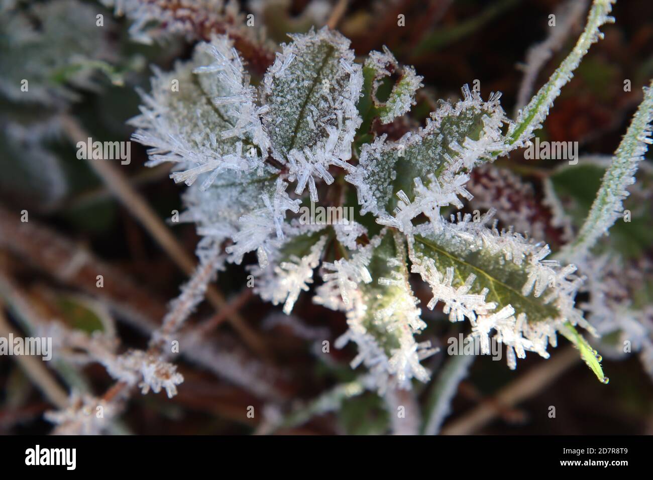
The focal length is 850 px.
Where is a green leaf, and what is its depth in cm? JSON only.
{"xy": [498, 286], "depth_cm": 10.2}
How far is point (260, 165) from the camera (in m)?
0.10
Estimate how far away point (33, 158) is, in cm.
14.8
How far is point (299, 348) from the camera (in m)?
0.15
